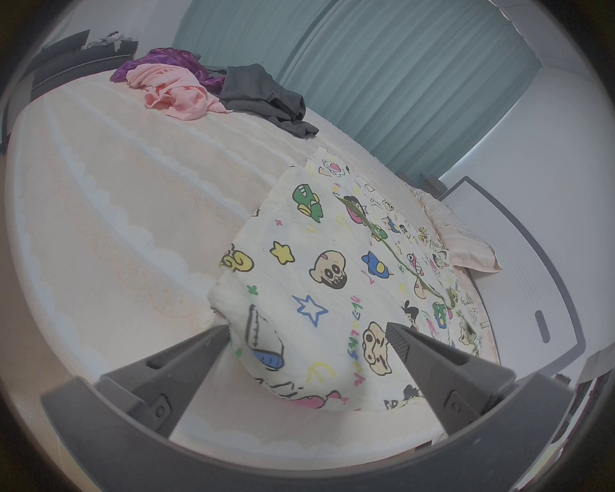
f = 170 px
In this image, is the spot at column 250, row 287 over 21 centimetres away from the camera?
no
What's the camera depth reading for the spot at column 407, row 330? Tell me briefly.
Around 7.6 centimetres.
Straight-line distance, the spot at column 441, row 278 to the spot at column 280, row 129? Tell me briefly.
That's roughly 54.5 centimetres.
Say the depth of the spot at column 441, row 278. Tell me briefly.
Depth: 35.2 centimetres.
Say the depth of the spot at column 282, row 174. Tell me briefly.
The spot at column 282, row 174 sits about 21.8 centimetres away.
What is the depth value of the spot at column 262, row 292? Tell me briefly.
Around 11.0 centimetres.
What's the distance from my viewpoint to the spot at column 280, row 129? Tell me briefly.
Maybe 33.8 centimetres.
